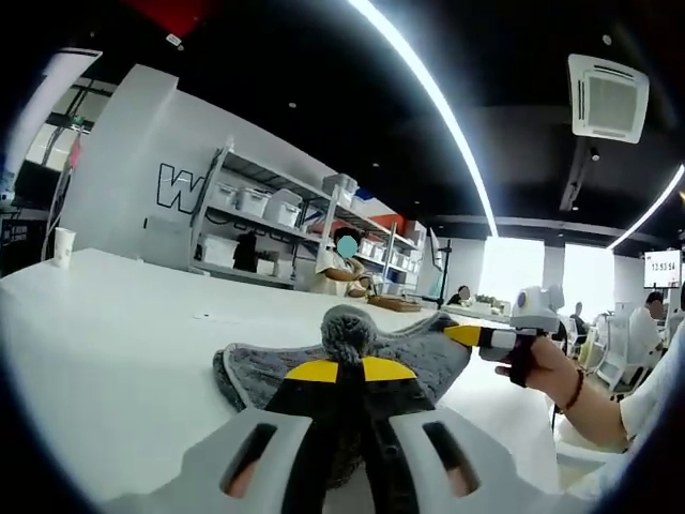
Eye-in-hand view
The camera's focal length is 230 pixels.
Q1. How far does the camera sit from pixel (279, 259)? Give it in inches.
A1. The depth is 105.4in.

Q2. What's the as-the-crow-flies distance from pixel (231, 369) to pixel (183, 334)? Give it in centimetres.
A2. roughly 15.6cm

